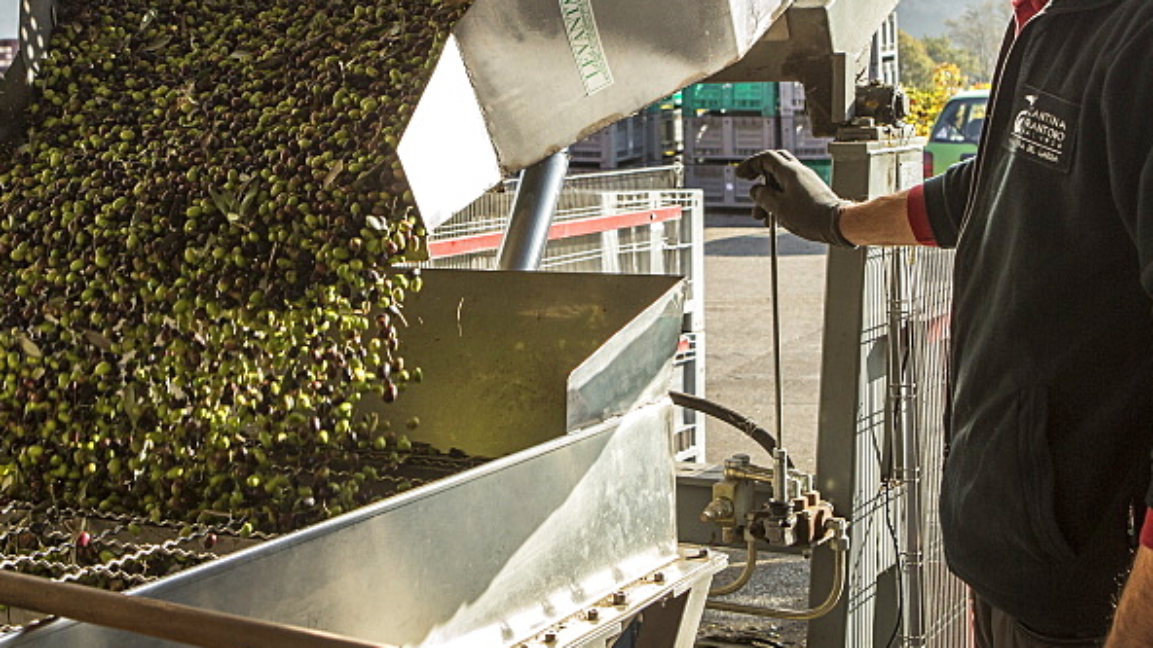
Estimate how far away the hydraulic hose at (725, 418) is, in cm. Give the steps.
Edges: (670, 391), (778, 449)
Actual size ≈ 23.2 cm
Apparent size = √((778 − 670)² + (449 − 391)²) = 123 px
Focal length ≈ 1530 px
Depth = focal length × actual size / apparent size = 1530 × 23.2 / 123 = 288.6 cm
